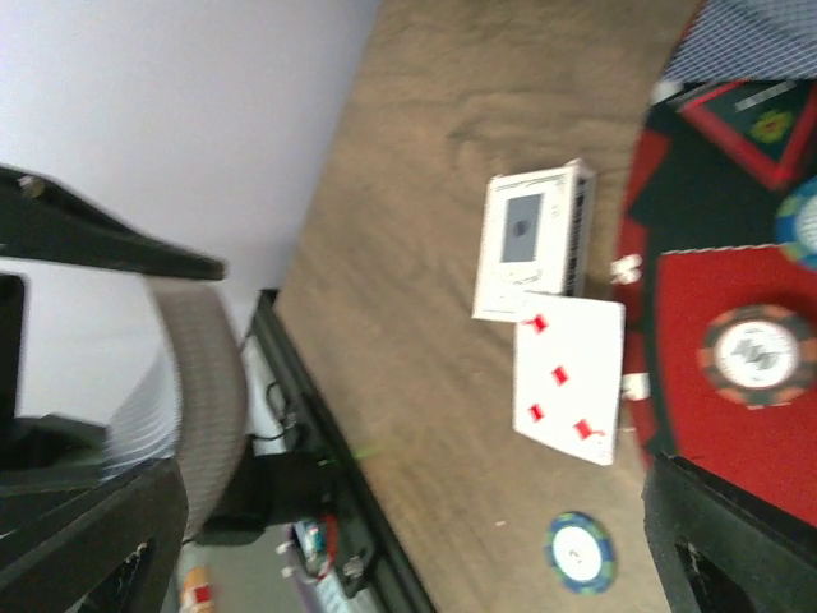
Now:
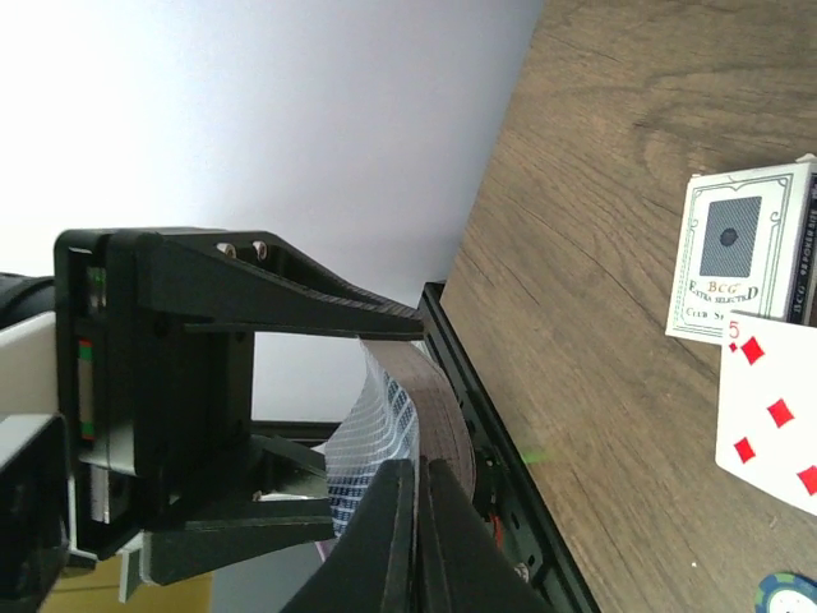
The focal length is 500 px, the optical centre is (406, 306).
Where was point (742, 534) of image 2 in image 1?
[536, 487]
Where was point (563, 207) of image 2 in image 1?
[390, 209]
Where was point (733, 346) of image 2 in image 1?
[524, 322]
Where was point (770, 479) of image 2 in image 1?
[553, 434]
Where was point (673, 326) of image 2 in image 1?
[480, 309]
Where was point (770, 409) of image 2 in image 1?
[552, 373]
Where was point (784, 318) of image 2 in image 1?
[562, 293]
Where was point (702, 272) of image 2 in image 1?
[501, 260]
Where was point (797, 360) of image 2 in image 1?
[570, 329]
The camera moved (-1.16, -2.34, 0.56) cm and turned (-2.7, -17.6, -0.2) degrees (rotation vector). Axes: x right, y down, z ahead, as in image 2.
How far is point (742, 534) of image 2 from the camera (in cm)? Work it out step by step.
In image 1: (536, 487)
Lens distortion: small
With the camera's turn undone = (536, 487) rotated by (2.7, 17.6, 0.2) degrees = (716, 485)
Shift in y = 485 − 534 = -49 px
Pixels from centre = 485 − 306 = 179 px
Depth = (focal length × move down − pixels from centre × move ahead) ÷ shift = (500 × (-2.34) − 179 × 0.56) ÷ (-49) = (-1170 − 100.24) ÷ (-49) = -1270.24 ÷ (-49) = 25.9 cm
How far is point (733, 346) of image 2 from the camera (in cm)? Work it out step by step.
In image 1: (524, 322)
Lens distortion: small
With the camera's turn undone = (524, 322) rotated by (2.7, 17.6, 0.2) degrees = (705, 300)
Shift in y = 300 − 346 = -46 px
Pixels from centre = 300 − 306 = -6 px
Depth = (focal length × move down − pixels from centre × move ahead) ÷ shift = (500 × (-2.34) − (-6) × 0.56) ÷ (-46) = (-1170 − (-3.36)) ÷ (-46) = -1166.64 ÷ (-46) = 25.4 cm
